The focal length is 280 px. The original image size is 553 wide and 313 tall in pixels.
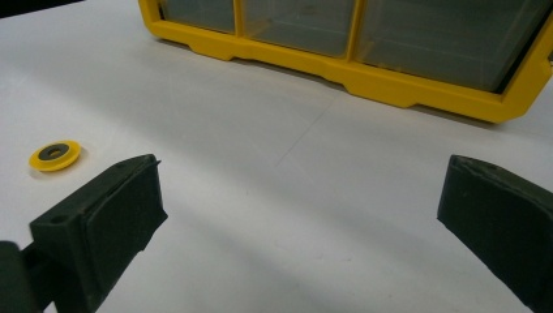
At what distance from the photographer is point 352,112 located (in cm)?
23.9

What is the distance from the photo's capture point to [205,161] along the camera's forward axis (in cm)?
19.3

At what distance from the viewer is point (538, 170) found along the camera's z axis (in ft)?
0.617

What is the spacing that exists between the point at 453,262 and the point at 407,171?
0.210ft

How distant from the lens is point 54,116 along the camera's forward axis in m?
0.230

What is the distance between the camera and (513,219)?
0.066 m

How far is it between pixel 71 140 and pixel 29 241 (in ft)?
0.311

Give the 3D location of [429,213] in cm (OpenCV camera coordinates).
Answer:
(8.8, 3.3, 16.2)

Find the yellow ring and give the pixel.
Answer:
(55,155)

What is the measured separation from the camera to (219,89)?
0.879 ft

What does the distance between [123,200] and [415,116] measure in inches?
9.04

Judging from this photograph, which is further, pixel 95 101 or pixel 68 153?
pixel 95 101

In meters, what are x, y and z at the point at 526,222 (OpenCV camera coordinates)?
(0.056, 0.015, 0.063)

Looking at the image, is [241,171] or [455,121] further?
[455,121]

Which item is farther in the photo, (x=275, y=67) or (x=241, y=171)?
(x=275, y=67)

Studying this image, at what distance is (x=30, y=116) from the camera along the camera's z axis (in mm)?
229

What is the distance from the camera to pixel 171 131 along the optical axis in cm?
21.8
